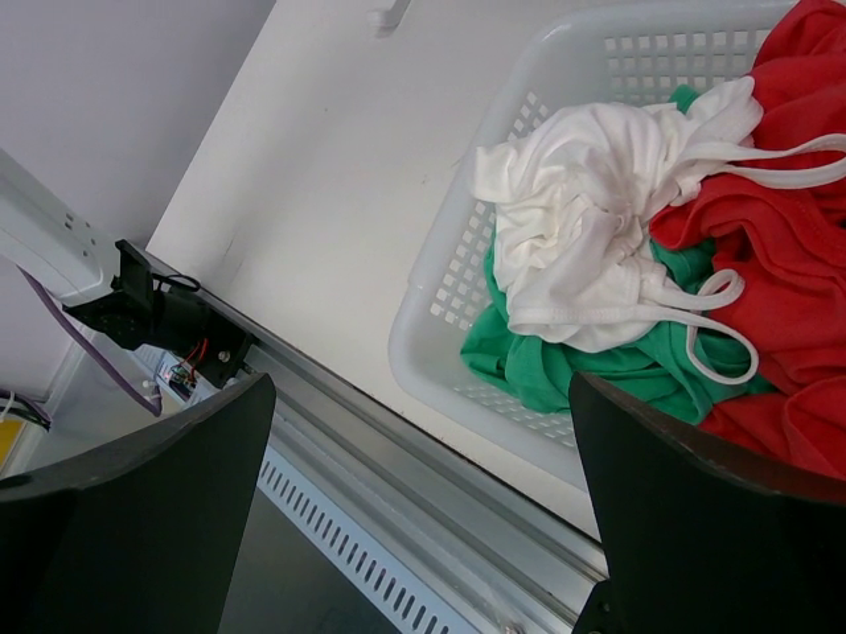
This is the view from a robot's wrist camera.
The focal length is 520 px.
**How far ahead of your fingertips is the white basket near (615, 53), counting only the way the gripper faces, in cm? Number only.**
25.3

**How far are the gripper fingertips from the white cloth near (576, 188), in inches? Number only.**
6.6

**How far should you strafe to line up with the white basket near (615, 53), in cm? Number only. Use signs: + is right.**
12.1

